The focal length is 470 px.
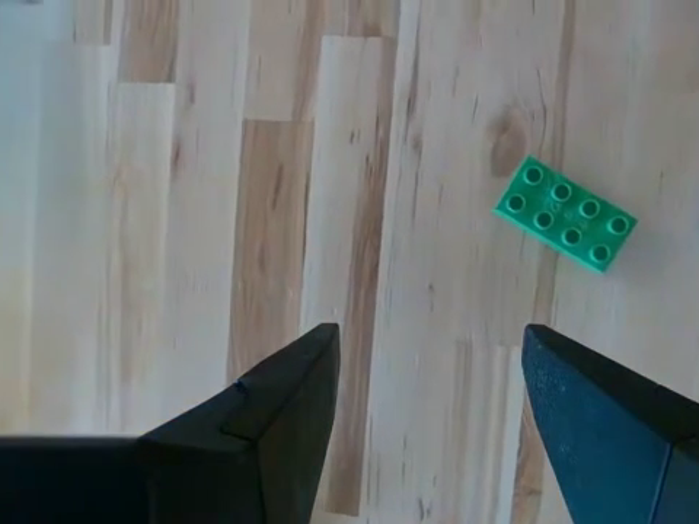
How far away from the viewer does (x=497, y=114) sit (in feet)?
0.823

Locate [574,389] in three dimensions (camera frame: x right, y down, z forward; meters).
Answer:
(0.040, 0.023, 0.080)

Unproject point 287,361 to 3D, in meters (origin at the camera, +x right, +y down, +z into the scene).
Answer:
(-0.011, 0.018, 0.085)

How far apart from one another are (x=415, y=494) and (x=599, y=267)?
0.537ft

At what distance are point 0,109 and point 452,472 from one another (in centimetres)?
35.6

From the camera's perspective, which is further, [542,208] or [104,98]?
[104,98]

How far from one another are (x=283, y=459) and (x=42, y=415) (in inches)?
12.69

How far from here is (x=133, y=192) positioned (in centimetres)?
30.0

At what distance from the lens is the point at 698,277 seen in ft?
0.756

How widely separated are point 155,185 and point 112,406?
141 millimetres

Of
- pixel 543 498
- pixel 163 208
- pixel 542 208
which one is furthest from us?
pixel 163 208

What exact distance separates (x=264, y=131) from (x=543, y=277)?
179mm

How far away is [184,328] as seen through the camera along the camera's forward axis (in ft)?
0.971

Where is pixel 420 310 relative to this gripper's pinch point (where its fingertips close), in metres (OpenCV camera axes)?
(0.019, 0.007, 0.156)

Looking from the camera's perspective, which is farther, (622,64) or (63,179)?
(63,179)

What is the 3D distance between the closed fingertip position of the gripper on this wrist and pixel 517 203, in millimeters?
148

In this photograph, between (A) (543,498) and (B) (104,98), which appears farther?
(B) (104,98)

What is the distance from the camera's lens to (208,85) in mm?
287

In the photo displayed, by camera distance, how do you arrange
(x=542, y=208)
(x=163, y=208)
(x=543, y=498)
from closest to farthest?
(x=542, y=208) < (x=543, y=498) < (x=163, y=208)

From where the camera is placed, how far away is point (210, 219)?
0.290 m

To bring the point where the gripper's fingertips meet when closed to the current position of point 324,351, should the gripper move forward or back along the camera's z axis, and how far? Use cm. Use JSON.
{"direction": "back", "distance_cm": 1.9}

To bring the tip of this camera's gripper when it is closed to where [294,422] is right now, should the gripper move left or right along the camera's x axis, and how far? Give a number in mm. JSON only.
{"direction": "left", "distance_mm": 29}

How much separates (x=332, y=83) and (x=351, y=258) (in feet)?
0.327

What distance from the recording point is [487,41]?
25.1cm

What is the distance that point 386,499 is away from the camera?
0.272 meters

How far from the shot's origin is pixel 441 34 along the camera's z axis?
0.840 feet

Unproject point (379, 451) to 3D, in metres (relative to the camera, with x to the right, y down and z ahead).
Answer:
(0.018, 0.110, 0.272)
